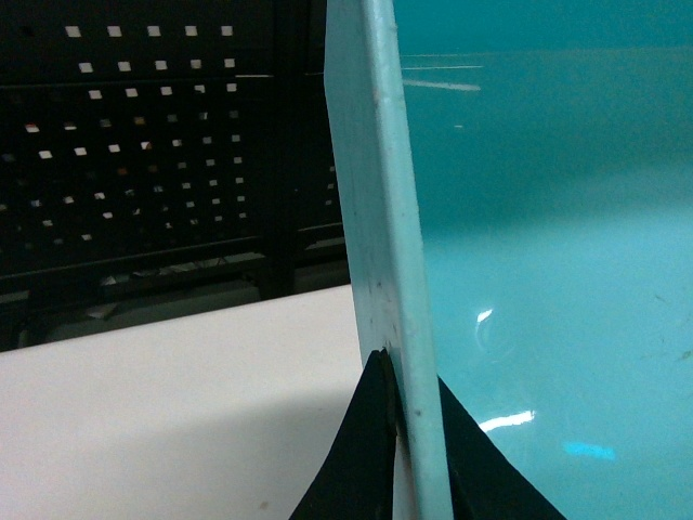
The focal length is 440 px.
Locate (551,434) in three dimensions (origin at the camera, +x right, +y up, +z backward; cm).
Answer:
(7.1, -6.0, -15.8)

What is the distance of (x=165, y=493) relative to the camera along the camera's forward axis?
27.9cm

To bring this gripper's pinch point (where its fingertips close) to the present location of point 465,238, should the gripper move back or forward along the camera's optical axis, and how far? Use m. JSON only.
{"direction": "forward", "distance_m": 0.061}

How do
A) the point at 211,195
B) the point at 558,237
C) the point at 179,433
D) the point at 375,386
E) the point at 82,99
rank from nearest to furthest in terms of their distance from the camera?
the point at 375,386 → the point at 558,237 → the point at 179,433 → the point at 82,99 → the point at 211,195

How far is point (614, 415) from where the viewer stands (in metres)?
0.166

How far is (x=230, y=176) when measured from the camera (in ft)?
2.017

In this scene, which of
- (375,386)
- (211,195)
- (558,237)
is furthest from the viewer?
(211,195)

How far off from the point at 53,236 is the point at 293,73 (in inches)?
15.29

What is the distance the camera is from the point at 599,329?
0.564 feet

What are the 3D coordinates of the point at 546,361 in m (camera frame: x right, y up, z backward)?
(0.071, -0.034, -0.163)

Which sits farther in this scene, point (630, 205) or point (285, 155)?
point (285, 155)

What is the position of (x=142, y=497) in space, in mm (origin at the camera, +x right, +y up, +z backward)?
(-137, -145, -277)

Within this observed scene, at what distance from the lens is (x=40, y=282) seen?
2.044 ft

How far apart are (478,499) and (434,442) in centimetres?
1.1

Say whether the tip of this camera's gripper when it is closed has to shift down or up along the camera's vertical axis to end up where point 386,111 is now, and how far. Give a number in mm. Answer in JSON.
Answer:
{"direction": "up", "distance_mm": 44}

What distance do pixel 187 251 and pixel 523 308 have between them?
24.84 inches

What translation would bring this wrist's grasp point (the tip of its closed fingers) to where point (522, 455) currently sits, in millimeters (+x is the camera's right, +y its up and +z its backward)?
(50, -44, -55)

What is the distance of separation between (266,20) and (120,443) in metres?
0.418

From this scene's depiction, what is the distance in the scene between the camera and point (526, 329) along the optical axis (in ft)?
0.531

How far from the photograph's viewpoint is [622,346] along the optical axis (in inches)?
6.80

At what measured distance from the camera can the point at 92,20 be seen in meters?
0.403

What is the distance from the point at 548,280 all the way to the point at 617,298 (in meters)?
0.033

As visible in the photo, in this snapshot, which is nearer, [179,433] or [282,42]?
[179,433]

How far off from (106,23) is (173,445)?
1.266ft

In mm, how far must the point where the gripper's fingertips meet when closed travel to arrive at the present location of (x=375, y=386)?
18

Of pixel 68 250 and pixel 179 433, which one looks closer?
pixel 179 433

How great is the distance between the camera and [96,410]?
0.313 metres
